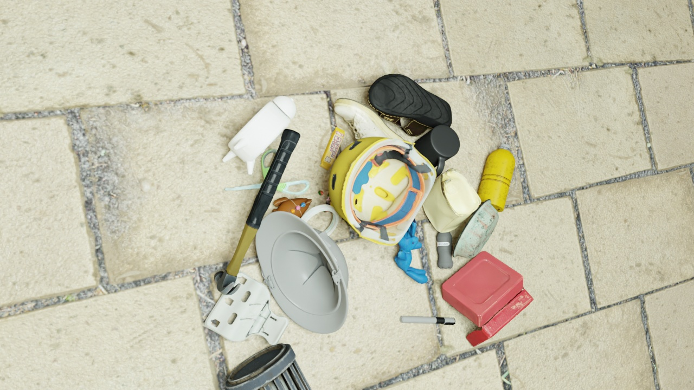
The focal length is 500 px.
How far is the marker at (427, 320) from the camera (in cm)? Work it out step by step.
Edges: (399, 319), (455, 321)
Physical size across the line of sight: about 12.9 cm
Apparent size = sqrt((455 - 399)^2 + (321 - 319)^2) = 56 px
Distance = focal length * physical size / apparent size = 500 * 12.9 / 56 = 115.2 cm
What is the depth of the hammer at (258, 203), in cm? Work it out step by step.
Edges: (294, 131), (219, 290)
Physical size across the line of sight: about 32.8 cm
Apparent size = sqrt((294 - 219)^2 + (290 - 131)^2) = 176 px
Distance = focal length * physical size / apparent size = 500 * 32.8 / 176 = 93.2 cm
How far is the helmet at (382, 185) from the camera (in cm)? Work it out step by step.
Edges: (413, 144), (359, 236)
Physical size across the line of sight: about 21.4 cm
Apparent size = sqrt((413 - 359)^2 + (236 - 144)^2) = 107 px
Distance = focal length * physical size / apparent size = 500 * 21.4 / 107 = 100.0 cm
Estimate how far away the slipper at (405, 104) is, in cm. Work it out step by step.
Edges: (376, 80), (448, 126)
Physical size across the line of sight: about 19.8 cm
Apparent size = sqrt((448 - 376)^2 + (126 - 80)^2) = 85 px
Distance = focal length * physical size / apparent size = 500 * 19.8 / 85 = 116.5 cm
